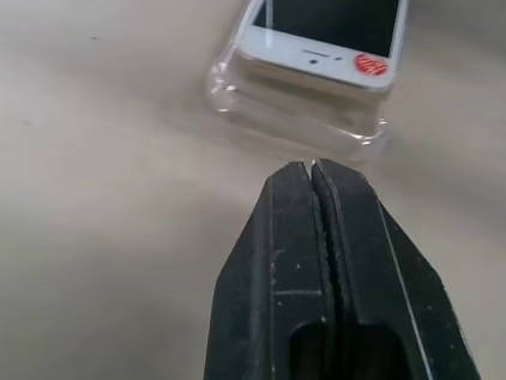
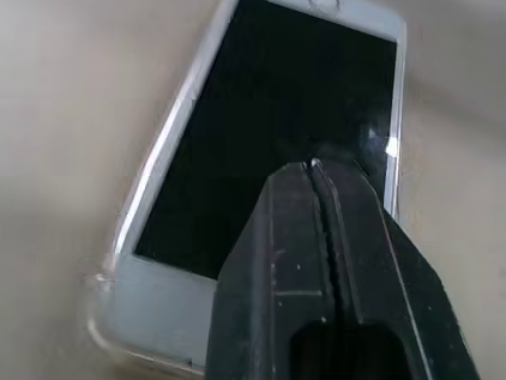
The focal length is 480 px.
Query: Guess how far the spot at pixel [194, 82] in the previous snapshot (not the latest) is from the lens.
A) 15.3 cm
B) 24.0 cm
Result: A)
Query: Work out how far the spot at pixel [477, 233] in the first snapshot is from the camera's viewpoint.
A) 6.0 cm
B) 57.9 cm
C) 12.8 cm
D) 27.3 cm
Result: C)
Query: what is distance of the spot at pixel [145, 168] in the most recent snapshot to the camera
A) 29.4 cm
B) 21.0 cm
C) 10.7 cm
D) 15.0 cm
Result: C)
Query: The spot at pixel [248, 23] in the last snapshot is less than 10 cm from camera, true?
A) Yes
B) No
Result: B)
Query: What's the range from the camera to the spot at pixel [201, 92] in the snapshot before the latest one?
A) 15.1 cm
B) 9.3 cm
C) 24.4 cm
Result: A)
